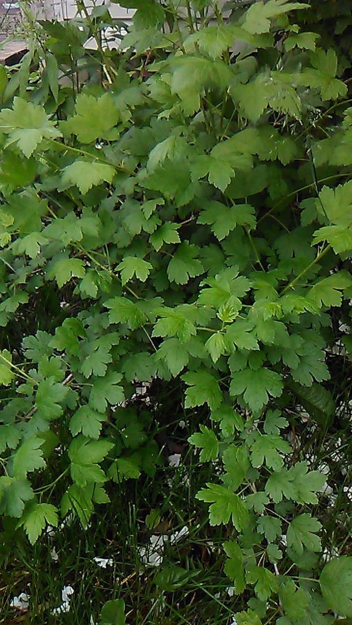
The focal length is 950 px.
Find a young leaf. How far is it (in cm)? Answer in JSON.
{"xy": [93, 118], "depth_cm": 78.4}
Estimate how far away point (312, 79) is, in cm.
75.8
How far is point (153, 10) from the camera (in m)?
0.749
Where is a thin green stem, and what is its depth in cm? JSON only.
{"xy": [90, 155], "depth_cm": 77.4}
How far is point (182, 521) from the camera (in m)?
0.850
